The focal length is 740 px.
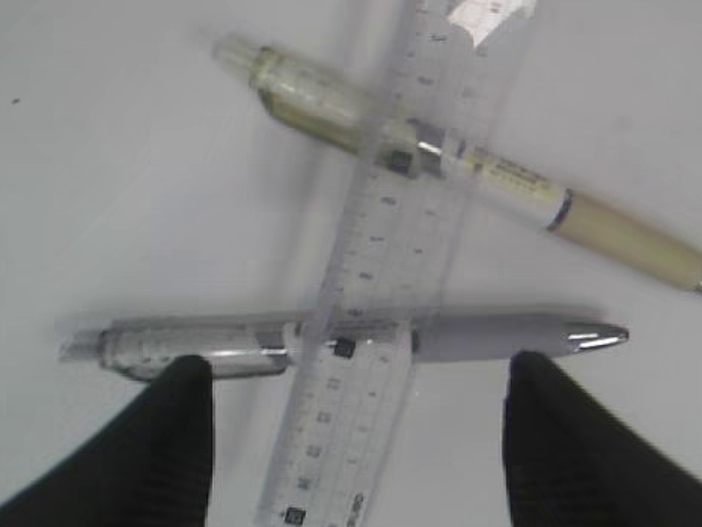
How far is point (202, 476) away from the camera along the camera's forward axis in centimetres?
11.3

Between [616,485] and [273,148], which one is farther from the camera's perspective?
[273,148]

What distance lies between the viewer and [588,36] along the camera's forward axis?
0.18m

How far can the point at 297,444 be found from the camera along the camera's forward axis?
0.694 feet

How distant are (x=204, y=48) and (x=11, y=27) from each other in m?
0.05

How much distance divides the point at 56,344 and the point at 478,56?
0.14m

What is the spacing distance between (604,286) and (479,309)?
0.03 m

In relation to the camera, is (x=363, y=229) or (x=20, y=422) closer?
(x=363, y=229)

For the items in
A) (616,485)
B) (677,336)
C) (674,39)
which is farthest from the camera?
(677,336)

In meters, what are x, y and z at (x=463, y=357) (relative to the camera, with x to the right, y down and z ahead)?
(0.030, 0.025, 0.200)

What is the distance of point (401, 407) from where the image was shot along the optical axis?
0.675 feet

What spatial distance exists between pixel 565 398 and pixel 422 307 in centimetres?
9.5

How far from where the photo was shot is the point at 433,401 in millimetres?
206

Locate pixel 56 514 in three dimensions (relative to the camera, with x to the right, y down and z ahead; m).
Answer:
(-0.029, 0.025, 0.077)

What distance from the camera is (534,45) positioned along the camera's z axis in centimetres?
17.9

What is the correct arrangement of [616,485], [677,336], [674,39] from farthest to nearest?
1. [677,336]
2. [674,39]
3. [616,485]

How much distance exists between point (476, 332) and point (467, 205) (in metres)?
0.03

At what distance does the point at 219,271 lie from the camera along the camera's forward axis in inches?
7.86

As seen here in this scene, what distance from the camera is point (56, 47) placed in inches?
7.32

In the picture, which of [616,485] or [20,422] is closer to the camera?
[616,485]

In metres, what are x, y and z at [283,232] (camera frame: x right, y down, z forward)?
(-0.018, -0.008, 0.195)

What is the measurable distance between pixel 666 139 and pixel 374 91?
73mm

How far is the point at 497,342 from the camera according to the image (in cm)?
19.5
